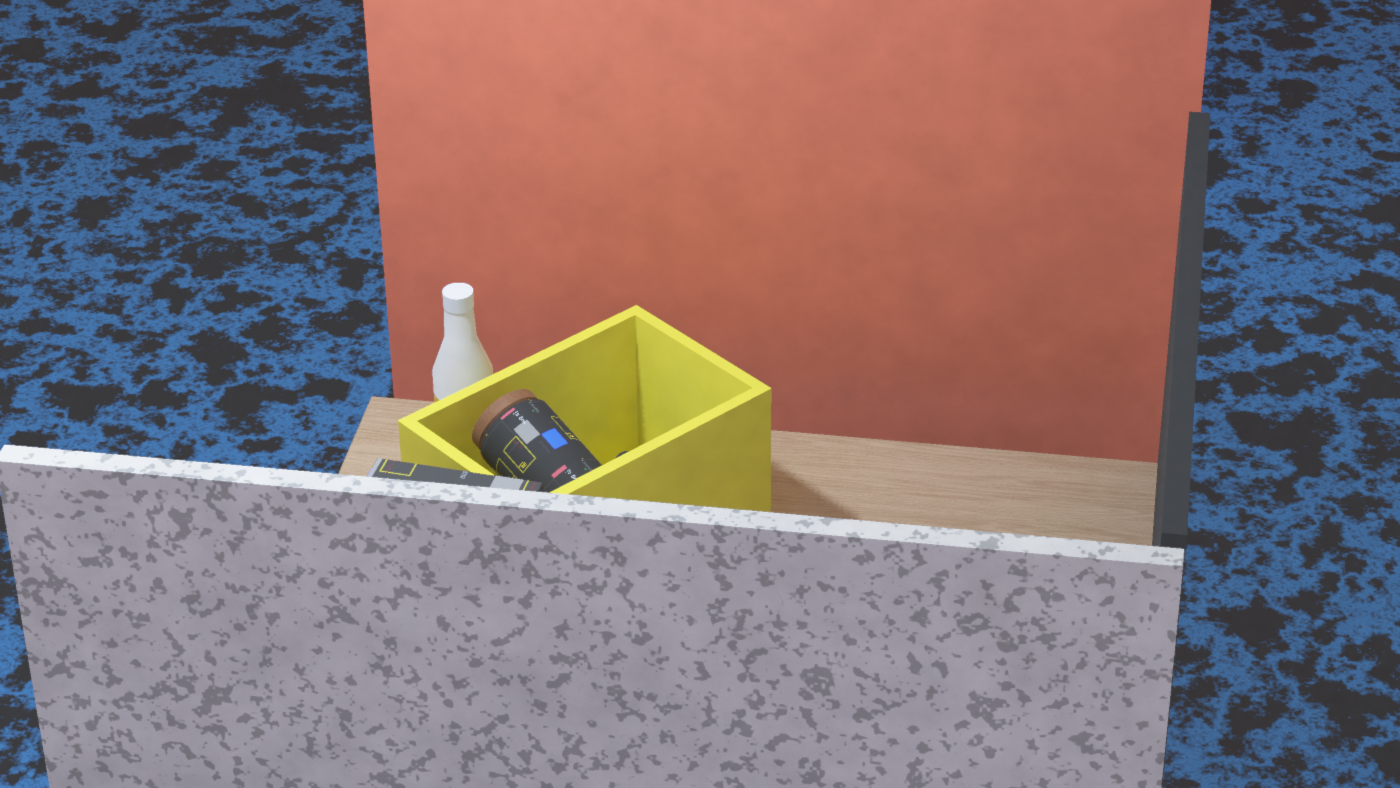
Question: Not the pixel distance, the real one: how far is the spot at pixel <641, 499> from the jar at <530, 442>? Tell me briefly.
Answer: About 0.4 feet, straight-line.

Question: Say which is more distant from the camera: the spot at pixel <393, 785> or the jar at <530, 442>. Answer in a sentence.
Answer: My answer is the jar at <530, 442>.

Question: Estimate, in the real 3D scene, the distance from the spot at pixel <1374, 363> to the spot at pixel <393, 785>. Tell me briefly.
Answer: About 8.8 feet apart.

